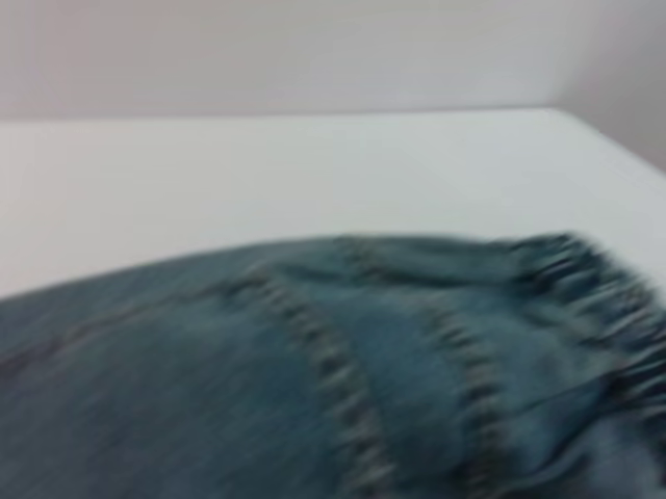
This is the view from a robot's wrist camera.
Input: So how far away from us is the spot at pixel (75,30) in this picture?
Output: 33.5 cm.
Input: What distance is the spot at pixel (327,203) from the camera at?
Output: 35.5 cm.
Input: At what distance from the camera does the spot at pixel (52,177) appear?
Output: 30.5 cm.
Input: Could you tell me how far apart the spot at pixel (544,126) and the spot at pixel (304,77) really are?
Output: 24.5 cm.
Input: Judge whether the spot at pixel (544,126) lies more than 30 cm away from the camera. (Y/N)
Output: Y.
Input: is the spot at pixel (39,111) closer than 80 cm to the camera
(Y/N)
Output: Y.
